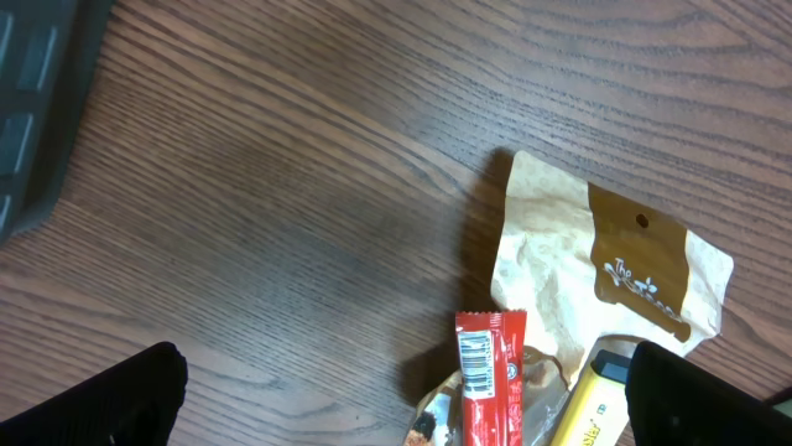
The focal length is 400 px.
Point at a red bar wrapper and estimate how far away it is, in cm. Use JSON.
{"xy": [490, 332], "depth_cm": 18.9}
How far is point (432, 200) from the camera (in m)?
0.219
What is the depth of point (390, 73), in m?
0.204
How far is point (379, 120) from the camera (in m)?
0.209
